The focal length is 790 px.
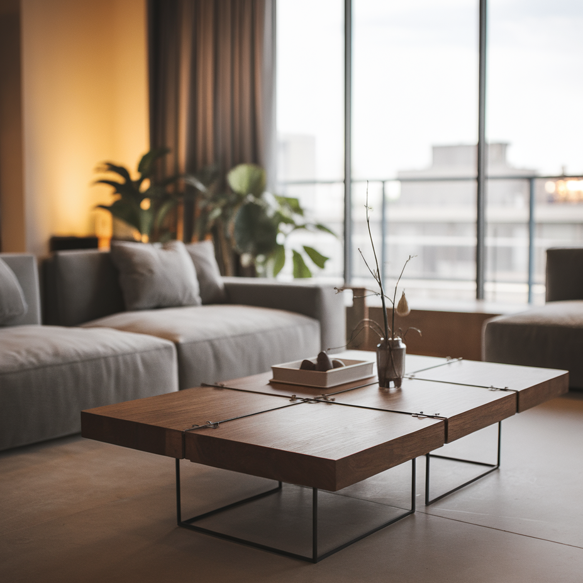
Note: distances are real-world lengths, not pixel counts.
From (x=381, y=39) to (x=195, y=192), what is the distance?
5.65 feet

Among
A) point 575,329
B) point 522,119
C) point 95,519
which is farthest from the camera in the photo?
point 522,119

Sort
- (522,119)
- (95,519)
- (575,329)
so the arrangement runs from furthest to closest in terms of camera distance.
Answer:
(522,119) → (575,329) → (95,519)

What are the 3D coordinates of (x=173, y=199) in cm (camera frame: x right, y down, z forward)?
(-85, -66, 568)

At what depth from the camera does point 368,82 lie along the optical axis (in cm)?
559

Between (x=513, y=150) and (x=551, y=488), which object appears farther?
(x=513, y=150)

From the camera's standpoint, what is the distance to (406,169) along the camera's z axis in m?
5.70

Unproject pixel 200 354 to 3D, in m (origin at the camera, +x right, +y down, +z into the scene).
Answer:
(-0.38, 0.26, 3.26)

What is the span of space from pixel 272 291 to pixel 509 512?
7.01 ft

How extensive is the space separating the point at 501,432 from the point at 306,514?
1124 millimetres

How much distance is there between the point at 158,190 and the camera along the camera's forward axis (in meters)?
5.61

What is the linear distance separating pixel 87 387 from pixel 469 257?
3.40m

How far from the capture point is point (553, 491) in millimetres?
2263

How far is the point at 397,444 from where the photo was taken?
1.77 m

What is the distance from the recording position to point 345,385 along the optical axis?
7.83 feet

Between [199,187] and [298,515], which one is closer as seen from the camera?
[298,515]

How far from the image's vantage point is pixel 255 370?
352 centimetres

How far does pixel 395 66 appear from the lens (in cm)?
555

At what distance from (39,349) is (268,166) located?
10.5ft

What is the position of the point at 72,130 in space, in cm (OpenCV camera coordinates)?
(-163, -120, 587)

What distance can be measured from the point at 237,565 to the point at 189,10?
501 cm

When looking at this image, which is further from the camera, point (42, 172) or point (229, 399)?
point (42, 172)

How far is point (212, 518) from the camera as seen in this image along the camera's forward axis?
2088 mm
